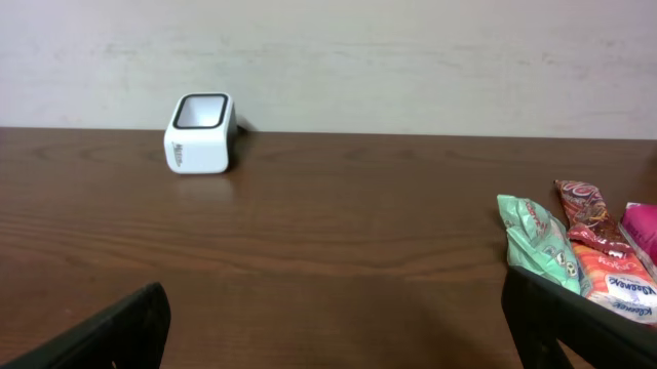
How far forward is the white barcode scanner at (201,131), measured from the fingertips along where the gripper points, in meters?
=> 0.370 m
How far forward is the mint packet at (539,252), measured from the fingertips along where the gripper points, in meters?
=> 0.166 m
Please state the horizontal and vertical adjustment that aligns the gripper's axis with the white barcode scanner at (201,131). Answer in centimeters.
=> 17.2 cm left and 5.3 cm down
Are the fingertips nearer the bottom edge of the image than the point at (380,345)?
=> no
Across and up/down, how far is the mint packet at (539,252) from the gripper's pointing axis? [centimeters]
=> 18.5 cm right and 10.3 cm down
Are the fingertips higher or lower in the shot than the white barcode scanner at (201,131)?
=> lower
